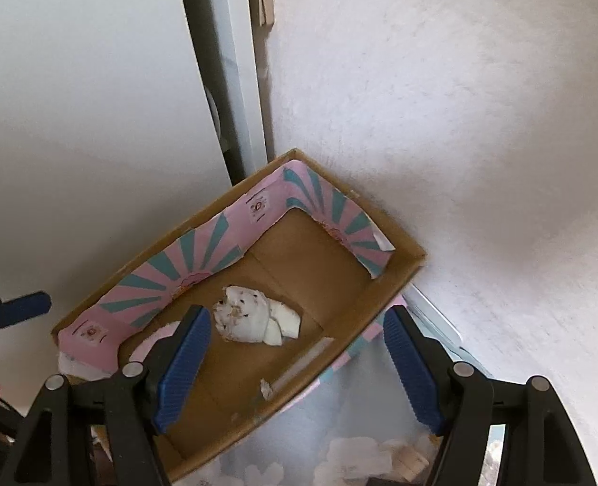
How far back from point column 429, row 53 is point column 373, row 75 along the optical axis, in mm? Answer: Around 41 mm, I think.
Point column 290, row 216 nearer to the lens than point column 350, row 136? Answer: No.
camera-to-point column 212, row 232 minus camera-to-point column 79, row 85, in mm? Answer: 103 mm more distance.
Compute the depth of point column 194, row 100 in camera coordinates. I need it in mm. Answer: Looks like 260 mm.
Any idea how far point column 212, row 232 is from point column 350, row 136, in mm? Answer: The distance is about 148 mm.
